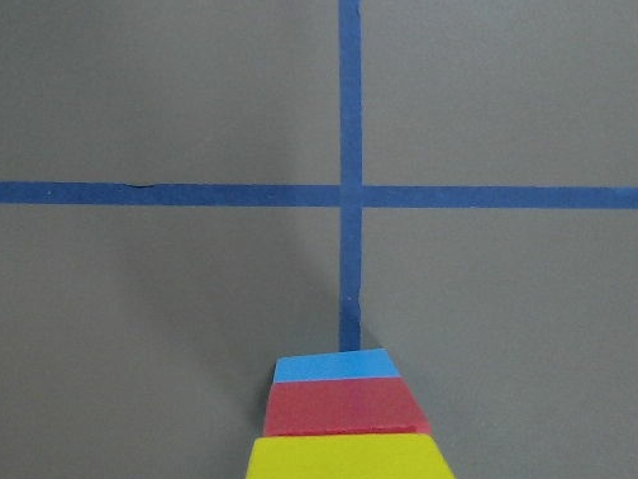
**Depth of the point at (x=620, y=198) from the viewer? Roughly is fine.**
27cm

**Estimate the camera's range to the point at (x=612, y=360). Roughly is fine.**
28cm

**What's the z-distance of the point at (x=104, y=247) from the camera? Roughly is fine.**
27cm

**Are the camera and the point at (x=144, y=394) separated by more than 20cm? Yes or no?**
yes

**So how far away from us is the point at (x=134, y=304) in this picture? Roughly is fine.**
27cm

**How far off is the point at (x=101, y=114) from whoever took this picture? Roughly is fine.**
26cm

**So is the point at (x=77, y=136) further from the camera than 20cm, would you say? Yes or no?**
yes

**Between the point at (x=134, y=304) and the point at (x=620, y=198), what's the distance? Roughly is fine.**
23cm

